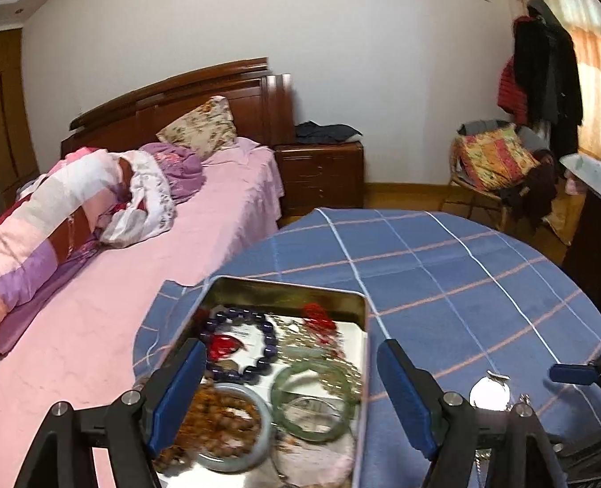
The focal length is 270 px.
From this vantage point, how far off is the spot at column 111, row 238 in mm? 709 millimetres
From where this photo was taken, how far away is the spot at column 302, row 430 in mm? 162 millimetres
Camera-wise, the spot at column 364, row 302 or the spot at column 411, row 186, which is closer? The spot at column 364, row 302
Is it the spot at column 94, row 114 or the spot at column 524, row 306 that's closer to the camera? The spot at column 524, row 306
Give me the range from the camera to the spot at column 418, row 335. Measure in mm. 243 millimetres
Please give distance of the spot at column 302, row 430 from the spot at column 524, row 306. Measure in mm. 301 millimetres
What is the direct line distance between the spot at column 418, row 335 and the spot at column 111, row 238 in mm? 857 millimetres
